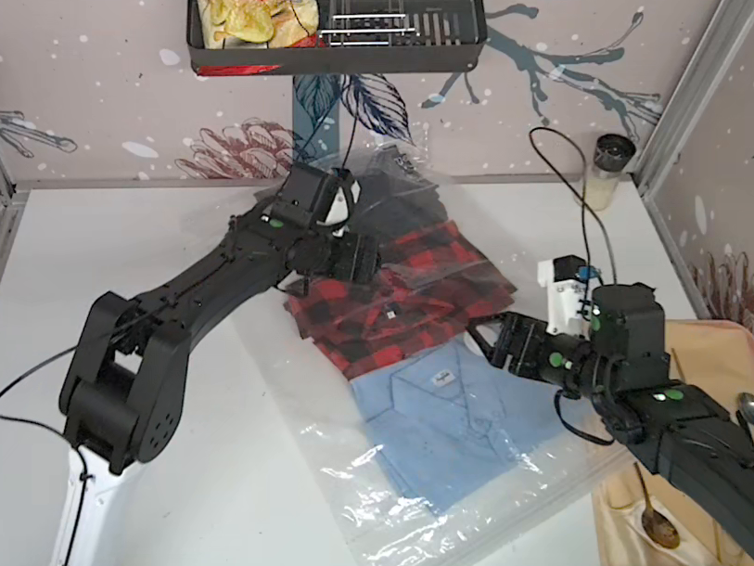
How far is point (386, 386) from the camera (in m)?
0.953
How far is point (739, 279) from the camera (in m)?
1.035
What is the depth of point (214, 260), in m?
0.676
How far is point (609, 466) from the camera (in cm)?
87.2
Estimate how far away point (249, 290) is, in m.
0.695
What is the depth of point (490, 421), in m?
0.912
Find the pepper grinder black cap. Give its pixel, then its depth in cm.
(612, 153), 111.6 cm
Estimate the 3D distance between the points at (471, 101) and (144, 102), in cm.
57.2
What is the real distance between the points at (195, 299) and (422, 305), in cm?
50.3
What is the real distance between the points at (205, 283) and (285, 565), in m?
0.411
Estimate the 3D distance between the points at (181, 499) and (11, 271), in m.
0.492
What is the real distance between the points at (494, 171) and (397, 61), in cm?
42.9
